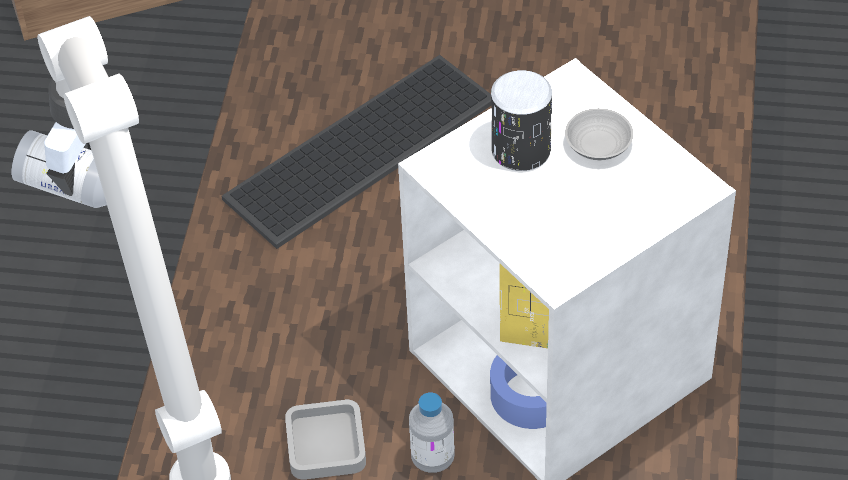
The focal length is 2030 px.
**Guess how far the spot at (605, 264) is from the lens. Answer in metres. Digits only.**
2.41

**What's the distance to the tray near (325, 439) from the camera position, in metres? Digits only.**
2.73

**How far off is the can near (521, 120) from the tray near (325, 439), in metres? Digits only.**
0.56

